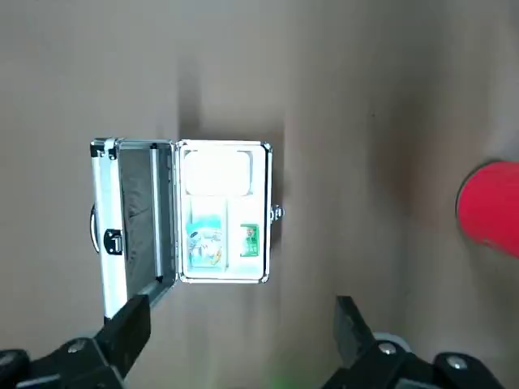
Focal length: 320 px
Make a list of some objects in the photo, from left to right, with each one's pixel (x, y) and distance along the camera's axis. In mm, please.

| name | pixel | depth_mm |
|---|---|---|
| silver metal case | [166, 212] | 540 |
| clear plastic packet | [205, 240] | 575 |
| small green packet | [250, 232] | 572 |
| red cylinder | [487, 202] | 589 |

